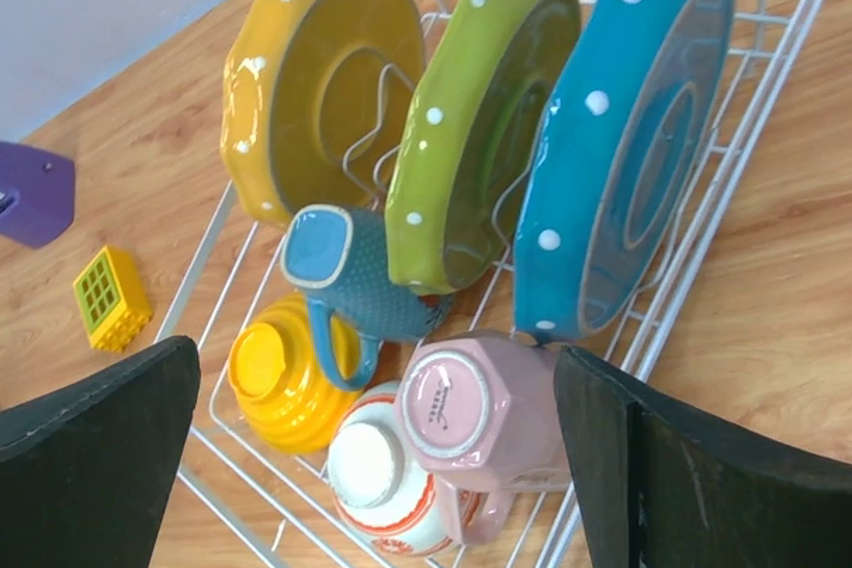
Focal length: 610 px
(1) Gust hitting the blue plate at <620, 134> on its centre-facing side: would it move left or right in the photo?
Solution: Right
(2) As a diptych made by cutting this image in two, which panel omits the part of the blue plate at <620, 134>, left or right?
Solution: Left
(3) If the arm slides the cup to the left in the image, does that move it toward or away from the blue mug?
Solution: Toward
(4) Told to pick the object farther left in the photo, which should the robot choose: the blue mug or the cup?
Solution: The blue mug
